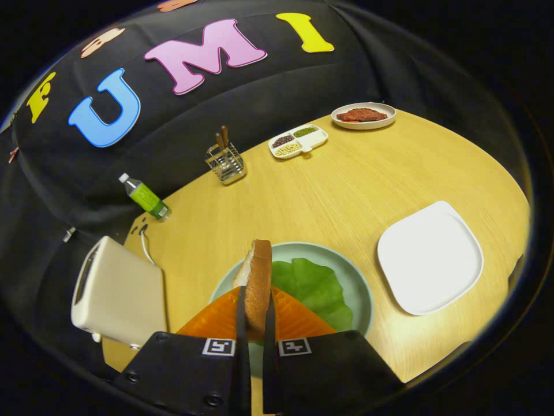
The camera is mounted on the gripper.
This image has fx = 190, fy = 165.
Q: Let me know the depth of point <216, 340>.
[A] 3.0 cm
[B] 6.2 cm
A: [B] 6.2 cm
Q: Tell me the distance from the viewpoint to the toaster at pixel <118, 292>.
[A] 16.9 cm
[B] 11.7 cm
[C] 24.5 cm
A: [A] 16.9 cm
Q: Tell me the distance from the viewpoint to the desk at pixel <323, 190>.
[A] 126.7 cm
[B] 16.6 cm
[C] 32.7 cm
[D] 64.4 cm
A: [C] 32.7 cm
